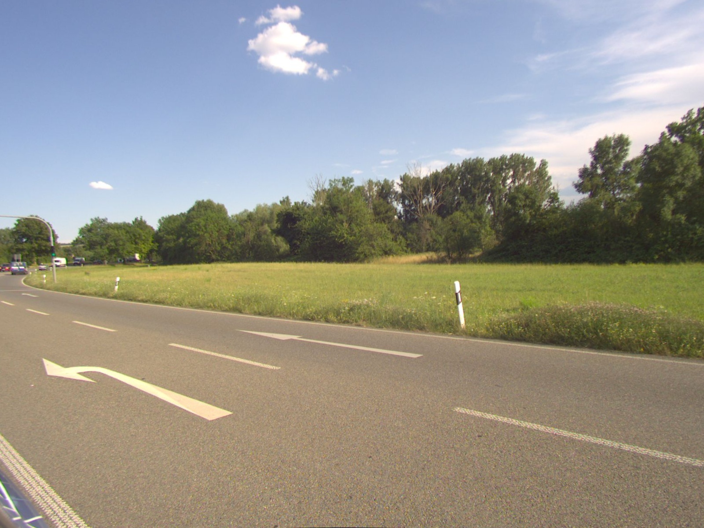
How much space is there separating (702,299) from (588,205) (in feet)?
96.0

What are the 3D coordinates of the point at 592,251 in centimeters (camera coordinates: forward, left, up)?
(3850, -2090, 104)

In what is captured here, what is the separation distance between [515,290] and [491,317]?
6.94 m

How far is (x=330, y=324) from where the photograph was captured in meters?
11.0

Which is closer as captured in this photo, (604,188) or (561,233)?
(561,233)

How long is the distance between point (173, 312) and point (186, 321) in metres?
3.28

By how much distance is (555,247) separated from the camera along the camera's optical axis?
4101 centimetres

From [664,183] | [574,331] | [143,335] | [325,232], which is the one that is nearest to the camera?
[574,331]

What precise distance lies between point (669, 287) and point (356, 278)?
15.1 m

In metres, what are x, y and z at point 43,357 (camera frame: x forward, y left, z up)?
(7.39, 5.24, -1.54)

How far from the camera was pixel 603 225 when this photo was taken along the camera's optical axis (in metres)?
37.9

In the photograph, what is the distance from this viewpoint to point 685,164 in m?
34.5

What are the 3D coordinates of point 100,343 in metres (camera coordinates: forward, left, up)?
(8.50, 4.91, -1.51)

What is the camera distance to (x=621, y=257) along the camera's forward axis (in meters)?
35.8

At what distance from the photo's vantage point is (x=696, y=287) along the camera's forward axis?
1425 centimetres

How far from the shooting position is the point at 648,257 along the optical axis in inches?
1348

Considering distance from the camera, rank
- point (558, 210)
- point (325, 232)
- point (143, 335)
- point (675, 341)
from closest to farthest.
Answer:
1. point (675, 341)
2. point (143, 335)
3. point (558, 210)
4. point (325, 232)

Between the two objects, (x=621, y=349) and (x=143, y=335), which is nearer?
(x=621, y=349)

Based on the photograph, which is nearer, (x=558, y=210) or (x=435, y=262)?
(x=558, y=210)

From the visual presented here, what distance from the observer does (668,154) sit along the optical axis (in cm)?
3514

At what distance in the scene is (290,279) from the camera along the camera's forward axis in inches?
1044

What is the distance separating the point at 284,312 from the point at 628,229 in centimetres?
3511

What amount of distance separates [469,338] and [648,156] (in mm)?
36661
